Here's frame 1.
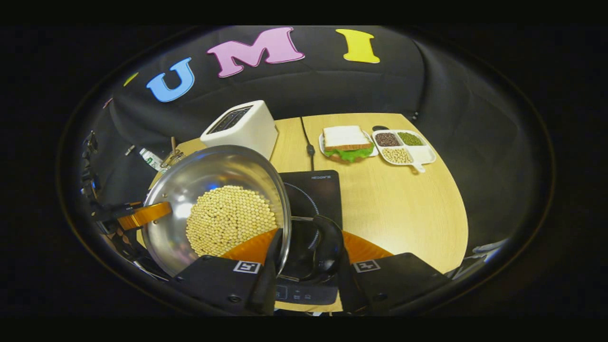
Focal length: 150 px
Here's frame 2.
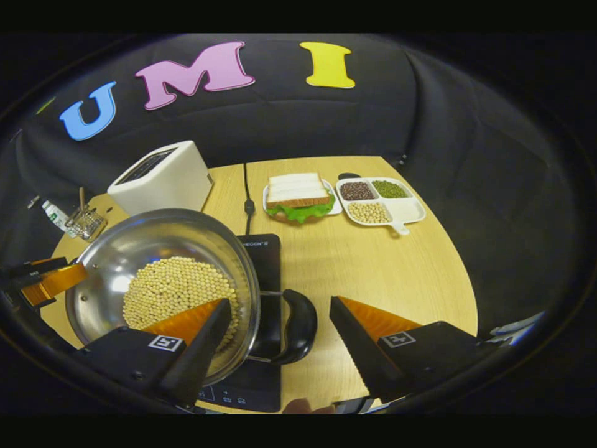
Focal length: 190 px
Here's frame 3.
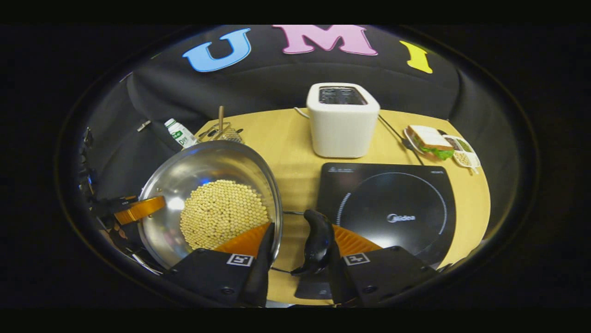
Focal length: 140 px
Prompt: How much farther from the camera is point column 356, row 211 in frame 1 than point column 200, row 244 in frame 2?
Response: 5.2 cm.

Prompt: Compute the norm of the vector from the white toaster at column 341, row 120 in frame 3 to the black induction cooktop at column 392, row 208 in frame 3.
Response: 18.2 cm.

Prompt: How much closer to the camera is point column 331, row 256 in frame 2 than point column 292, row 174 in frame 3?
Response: 5.2 cm.

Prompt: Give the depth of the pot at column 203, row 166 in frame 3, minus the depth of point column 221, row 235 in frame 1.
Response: 3.9 cm.

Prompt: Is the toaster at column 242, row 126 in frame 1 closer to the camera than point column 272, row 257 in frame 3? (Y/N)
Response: N.

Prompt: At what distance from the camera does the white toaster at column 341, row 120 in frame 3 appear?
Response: 19.9 cm.

